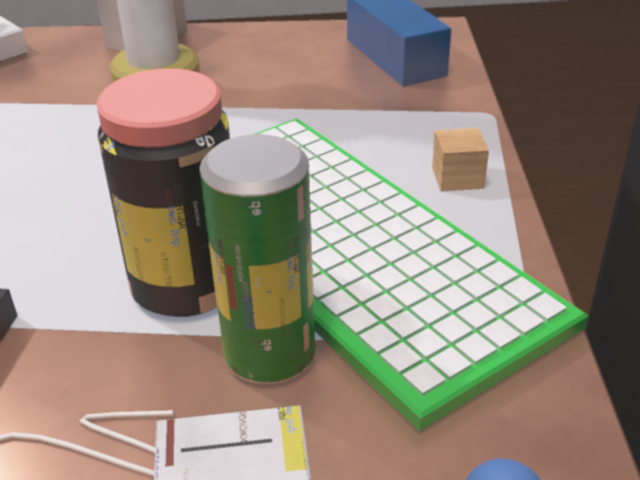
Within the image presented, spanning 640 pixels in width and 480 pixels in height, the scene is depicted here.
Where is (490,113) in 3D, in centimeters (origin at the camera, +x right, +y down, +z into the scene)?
(14.6, -10.8, 70.8)

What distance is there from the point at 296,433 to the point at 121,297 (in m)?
0.224

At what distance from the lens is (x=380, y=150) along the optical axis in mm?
662

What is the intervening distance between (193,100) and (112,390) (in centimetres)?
16.7

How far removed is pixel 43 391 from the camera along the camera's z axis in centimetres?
46.4

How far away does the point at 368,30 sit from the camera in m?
0.784

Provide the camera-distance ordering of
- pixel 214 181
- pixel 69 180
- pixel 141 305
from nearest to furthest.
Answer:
1. pixel 214 181
2. pixel 141 305
3. pixel 69 180

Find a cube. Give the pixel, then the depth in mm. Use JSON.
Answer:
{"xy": [459, 159], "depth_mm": 598}

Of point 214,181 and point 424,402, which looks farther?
point 424,402

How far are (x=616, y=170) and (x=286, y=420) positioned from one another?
7.001 ft

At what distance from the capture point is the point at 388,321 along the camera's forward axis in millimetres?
478

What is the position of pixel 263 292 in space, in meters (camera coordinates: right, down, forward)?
(-0.029, 0.027, 0.418)

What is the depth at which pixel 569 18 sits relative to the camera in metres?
3.144

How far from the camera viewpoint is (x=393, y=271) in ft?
1.686

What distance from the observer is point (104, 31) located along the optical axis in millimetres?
819

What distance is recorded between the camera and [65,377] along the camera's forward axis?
1.548 ft

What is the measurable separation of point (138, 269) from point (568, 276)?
160.1 cm

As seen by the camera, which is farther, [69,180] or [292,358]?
[69,180]
